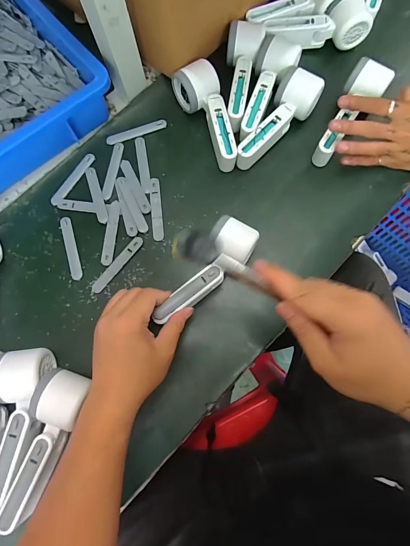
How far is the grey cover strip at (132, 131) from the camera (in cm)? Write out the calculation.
Opposite edges: (106, 142), (166, 122)
Actual span ≈ 9.9 cm
Span in the image = √((166 − 106)² + (142 − 122)²) = 63 px
Focal length ≈ 320 px
Distance = focal length × actual span ÷ span in the image = 320 × 9.9 ÷ 63 = 50.3 cm
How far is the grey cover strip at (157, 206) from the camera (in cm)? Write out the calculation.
Opposite edges: (153, 178), (159, 241)
Actual span ≈ 9.3 cm
Span in the image = √((159 − 153)² + (241 − 178)²) = 63 px
Distance = focal length × actual span ÷ span in the image = 320 × 9.3 ÷ 63 = 47.2 cm
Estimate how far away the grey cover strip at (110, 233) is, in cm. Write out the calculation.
Opposite edges: (114, 201), (107, 266)
Actual span ≈ 9.3 cm
Span in the image = √((114 − 107)² + (266 − 201)²) = 65 px
Distance = focal length × actual span ÷ span in the image = 320 × 9.3 ÷ 65 = 45.8 cm
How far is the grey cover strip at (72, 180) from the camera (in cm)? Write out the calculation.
Opposite edges: (93, 154), (52, 205)
Actual span ≈ 9.7 cm
Span in the image = √((93 − 52)² + (205 − 154)²) = 65 px
Distance = focal length × actual span ÷ span in the image = 320 × 9.7 ÷ 65 = 47.8 cm
